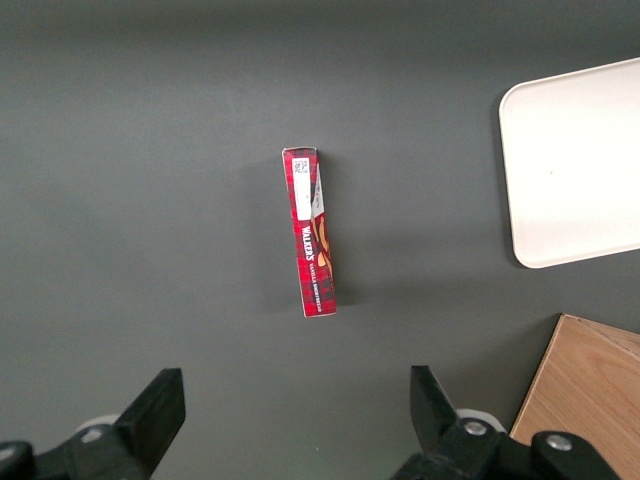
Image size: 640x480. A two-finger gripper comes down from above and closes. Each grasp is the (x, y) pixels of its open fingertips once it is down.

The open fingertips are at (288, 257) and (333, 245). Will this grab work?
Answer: Yes

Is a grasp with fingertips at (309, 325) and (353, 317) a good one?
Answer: No

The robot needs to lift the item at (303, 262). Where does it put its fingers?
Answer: [[288, 234], [326, 230]]

